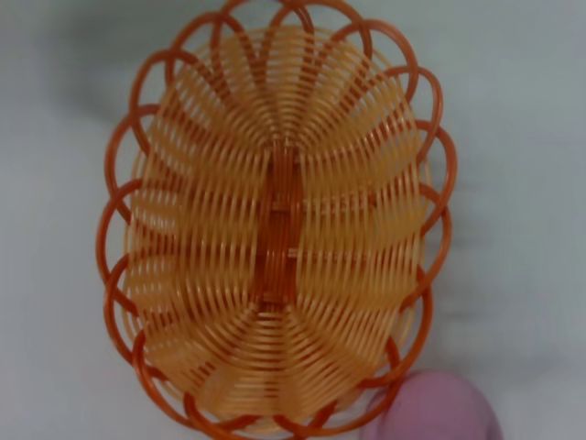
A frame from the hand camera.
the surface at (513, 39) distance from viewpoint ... 29.4 cm
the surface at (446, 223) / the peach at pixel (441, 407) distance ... 8.4 cm
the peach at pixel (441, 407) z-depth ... 18.6 cm
